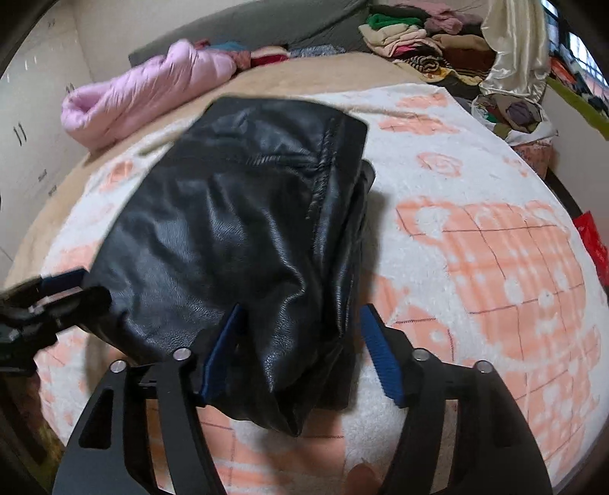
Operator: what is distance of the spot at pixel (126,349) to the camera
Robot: Around 4 inches.
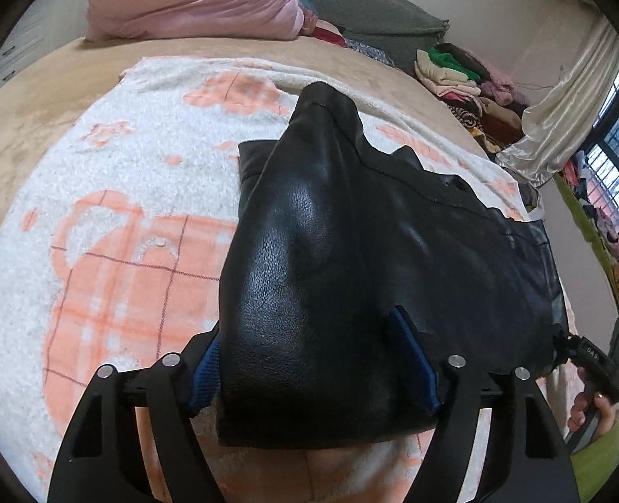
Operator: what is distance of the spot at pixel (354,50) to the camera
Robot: Around 46 inches.
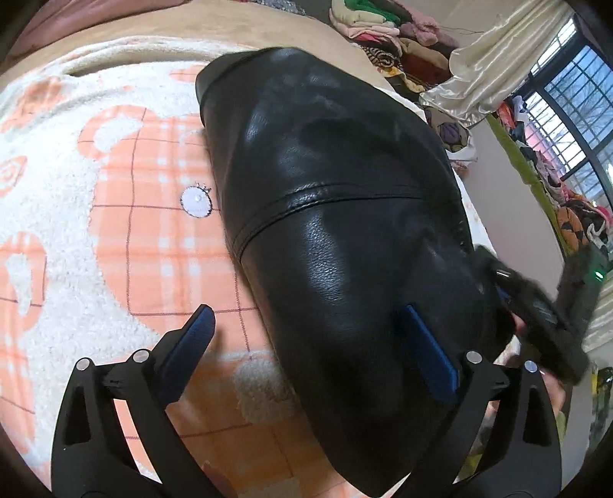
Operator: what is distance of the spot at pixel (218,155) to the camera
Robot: Around 6 inches.
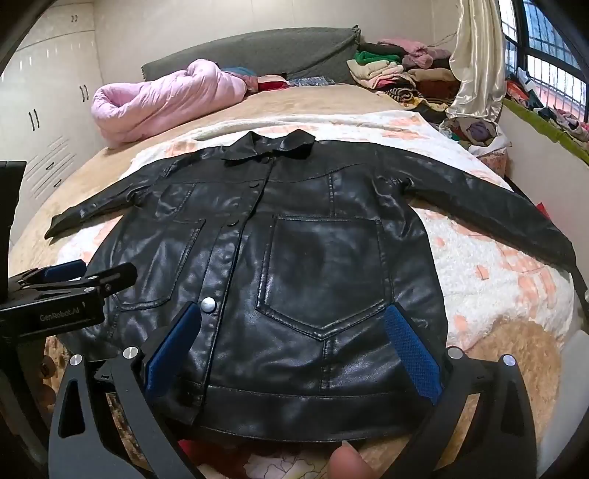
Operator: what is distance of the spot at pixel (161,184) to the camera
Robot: Around 15 inches.
